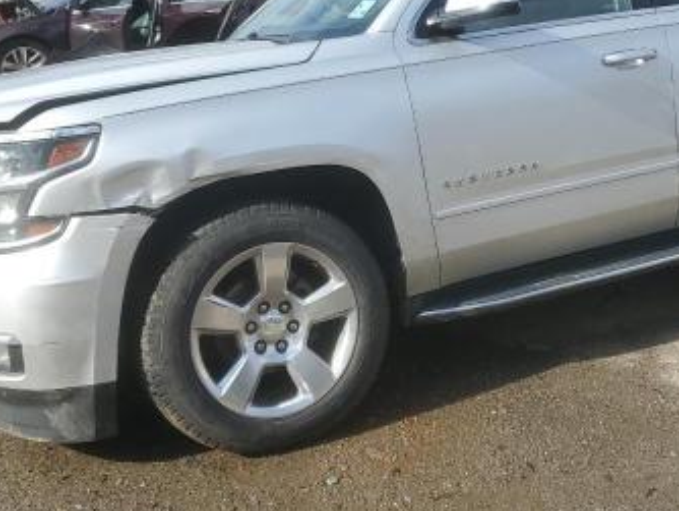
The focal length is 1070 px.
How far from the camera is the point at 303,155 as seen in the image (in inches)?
139

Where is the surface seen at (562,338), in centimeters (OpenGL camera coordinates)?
(98, -37, -467)

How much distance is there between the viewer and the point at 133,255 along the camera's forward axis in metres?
3.42

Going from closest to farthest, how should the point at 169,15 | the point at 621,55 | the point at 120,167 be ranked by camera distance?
the point at 120,167, the point at 621,55, the point at 169,15

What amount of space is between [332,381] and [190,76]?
1.14 metres

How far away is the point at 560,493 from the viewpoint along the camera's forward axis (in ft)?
11.1

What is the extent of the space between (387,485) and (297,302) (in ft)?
2.21

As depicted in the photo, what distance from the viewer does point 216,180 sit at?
347cm

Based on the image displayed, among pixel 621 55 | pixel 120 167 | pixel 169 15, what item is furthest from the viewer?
pixel 169 15

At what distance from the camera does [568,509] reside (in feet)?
10.8

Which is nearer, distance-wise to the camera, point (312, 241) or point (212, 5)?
point (312, 241)

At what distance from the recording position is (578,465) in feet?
11.6

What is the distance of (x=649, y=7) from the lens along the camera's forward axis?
13.7ft

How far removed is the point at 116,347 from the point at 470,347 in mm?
1764

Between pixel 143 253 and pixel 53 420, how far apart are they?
0.58 metres

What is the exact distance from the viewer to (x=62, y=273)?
3316 mm

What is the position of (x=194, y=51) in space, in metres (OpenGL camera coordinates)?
(-0.54, 0.75, -3.98)

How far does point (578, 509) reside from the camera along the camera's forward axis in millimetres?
3283

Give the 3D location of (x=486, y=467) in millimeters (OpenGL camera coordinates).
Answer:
(494, -705, -3593)

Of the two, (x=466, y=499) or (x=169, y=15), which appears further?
(x=169, y=15)

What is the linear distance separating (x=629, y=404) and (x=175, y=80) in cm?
202

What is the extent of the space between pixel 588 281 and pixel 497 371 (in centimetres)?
58

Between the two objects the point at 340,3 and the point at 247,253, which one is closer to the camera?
the point at 247,253
